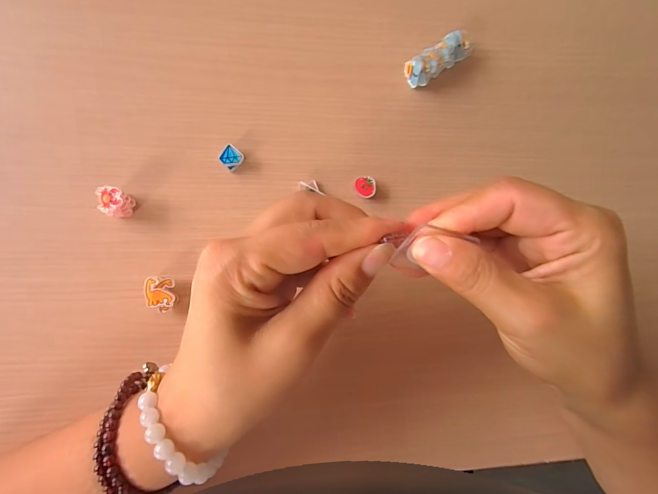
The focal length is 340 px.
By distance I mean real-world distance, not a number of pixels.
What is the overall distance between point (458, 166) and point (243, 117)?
14.7 cm

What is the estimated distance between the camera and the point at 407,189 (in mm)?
227

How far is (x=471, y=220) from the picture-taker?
0.452 ft

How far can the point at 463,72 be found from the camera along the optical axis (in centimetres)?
23.7

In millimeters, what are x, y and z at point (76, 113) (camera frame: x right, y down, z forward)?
(-155, -82, 208)

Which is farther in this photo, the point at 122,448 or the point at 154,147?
the point at 154,147

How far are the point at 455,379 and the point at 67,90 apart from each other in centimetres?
31.3

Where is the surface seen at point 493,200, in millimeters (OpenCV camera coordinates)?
(66, -19, 135)

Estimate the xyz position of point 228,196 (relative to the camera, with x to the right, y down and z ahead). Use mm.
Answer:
(-63, -32, 213)

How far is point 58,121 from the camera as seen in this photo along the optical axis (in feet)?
0.678

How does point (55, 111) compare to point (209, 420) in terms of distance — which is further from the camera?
point (55, 111)

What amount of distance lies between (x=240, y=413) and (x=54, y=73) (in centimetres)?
23.6

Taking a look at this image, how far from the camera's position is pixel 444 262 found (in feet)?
0.460

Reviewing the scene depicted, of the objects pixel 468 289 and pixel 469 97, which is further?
pixel 469 97

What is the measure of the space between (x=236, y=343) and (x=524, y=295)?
112 millimetres

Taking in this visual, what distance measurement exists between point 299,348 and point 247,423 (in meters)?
0.039

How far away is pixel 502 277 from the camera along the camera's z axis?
13.5cm

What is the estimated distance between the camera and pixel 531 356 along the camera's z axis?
13.9cm

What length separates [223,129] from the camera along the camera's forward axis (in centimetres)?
21.7

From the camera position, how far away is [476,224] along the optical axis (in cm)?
13.9
